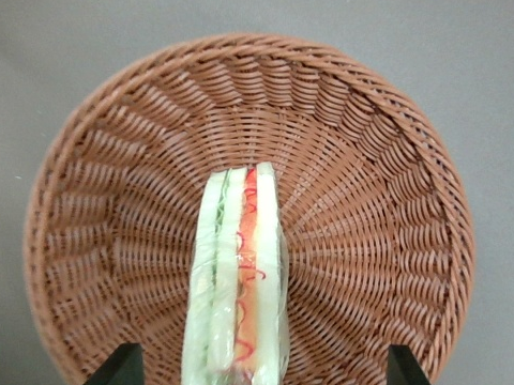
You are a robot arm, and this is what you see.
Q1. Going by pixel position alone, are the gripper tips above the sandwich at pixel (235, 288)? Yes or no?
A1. No.

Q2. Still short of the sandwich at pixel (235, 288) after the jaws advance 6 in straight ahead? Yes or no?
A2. No.

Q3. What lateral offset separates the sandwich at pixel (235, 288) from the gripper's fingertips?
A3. Left: 2.2 cm.

